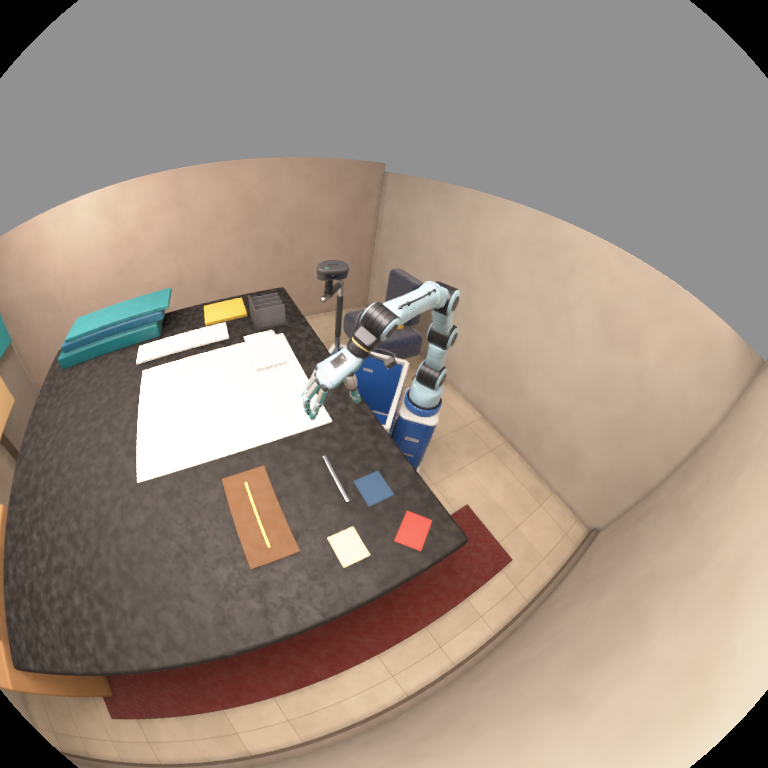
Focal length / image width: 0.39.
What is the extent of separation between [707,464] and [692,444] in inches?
13.45

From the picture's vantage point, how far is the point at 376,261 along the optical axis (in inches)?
127.80

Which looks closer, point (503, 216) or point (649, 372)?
point (649, 372)

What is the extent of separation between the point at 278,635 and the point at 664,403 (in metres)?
2.030

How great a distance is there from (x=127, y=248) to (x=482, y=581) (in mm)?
3723

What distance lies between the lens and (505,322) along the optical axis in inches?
79.21

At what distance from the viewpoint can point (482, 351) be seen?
7.512 ft

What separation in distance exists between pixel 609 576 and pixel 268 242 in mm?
3543

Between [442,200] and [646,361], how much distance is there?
1.957m

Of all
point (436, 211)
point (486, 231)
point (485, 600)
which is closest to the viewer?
point (485, 600)

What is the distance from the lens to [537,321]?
1.774 meters

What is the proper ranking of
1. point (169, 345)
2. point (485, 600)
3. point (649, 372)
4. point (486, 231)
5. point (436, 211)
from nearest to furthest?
point (649, 372)
point (485, 600)
point (169, 345)
point (486, 231)
point (436, 211)

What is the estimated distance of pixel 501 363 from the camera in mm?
2151

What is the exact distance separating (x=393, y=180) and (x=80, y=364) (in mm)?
3178

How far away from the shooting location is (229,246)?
2.331 m

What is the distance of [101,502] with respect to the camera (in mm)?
730

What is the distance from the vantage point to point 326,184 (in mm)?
2420

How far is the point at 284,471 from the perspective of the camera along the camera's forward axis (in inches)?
41.17

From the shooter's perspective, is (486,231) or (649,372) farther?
(486,231)

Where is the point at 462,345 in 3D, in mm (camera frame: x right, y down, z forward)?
(675, -331, 2470)

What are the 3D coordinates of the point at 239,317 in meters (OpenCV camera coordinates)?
(-0.973, -0.448, 1.796)

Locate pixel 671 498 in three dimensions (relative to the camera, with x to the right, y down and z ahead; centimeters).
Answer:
(142.0, 56.5, 88.5)

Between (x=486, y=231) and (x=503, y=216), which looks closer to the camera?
(x=503, y=216)
